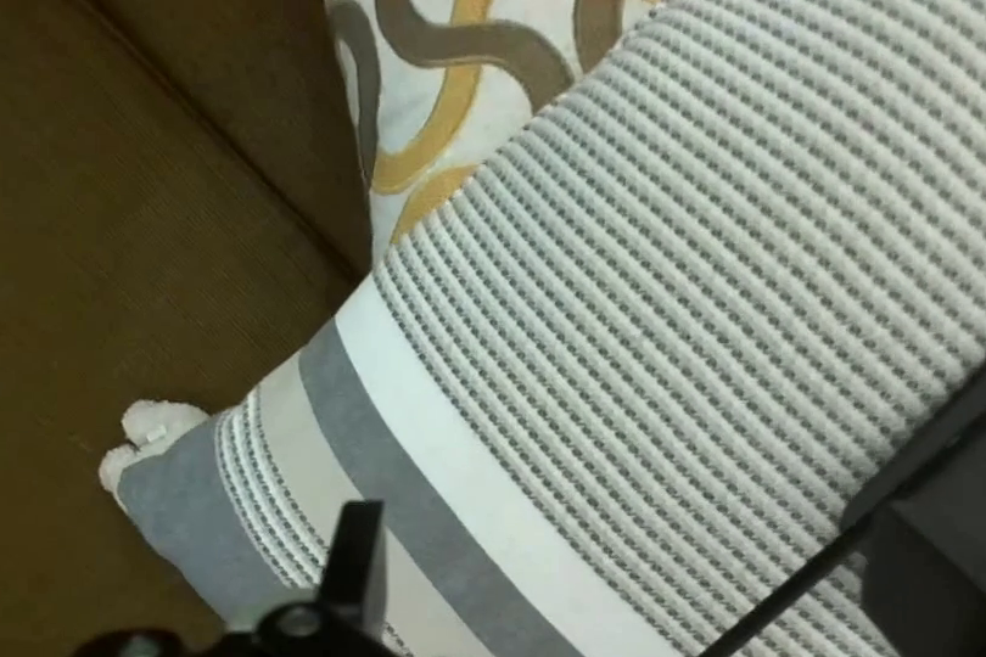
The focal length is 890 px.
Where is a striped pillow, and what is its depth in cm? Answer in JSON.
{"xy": [627, 366], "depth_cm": 28.9}
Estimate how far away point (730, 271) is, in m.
0.276
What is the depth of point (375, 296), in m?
0.351
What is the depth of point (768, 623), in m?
0.289
